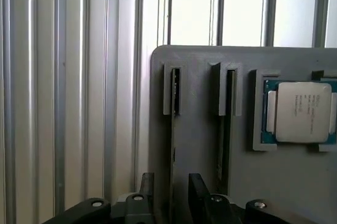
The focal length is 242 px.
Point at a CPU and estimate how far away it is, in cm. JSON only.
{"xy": [299, 113], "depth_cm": 16.6}
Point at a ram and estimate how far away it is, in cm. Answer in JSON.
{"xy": [173, 146], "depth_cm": 16.6}
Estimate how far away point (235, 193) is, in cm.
18.4
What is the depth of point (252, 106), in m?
0.175
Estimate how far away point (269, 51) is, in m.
0.178
